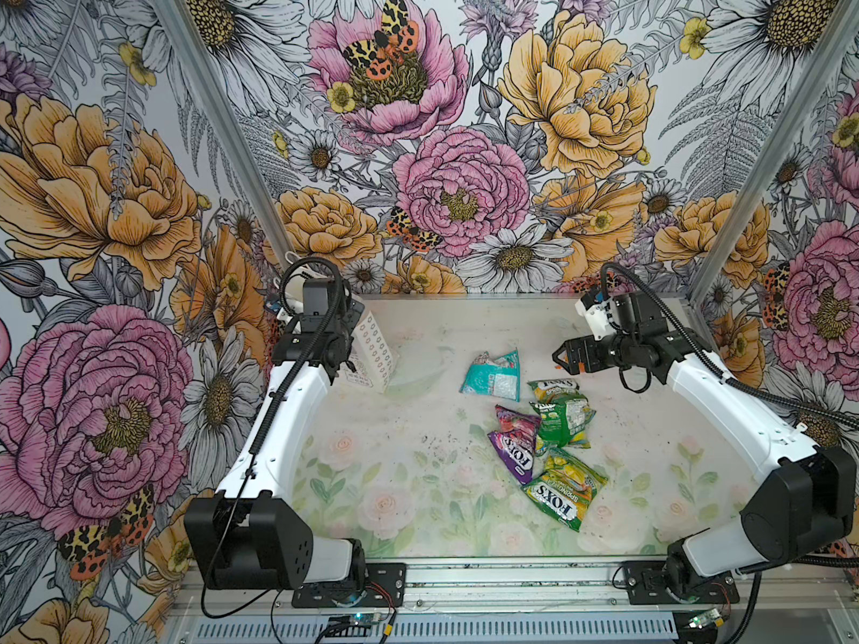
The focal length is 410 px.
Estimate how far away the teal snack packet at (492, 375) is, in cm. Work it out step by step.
Edges: (464, 375), (521, 375)
True span ≈ 14.4 cm
Span in the image = 521 − 464 = 57 px
Depth = focal length × true span ÷ span in the image = 410 × 14.4 ÷ 57 = 103.6 cm
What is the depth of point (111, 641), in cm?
61.7
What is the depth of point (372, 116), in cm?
87.8
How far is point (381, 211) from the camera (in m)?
1.05
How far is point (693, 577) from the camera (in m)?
0.65
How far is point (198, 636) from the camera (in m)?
0.71
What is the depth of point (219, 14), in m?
0.74
